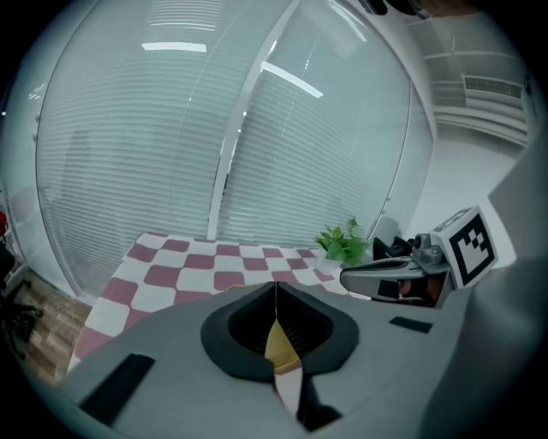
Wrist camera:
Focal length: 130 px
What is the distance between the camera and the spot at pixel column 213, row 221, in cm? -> 43.5
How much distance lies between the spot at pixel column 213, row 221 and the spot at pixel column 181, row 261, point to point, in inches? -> 6.9
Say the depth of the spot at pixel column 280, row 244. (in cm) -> 59.1
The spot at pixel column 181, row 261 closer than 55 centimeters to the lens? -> yes
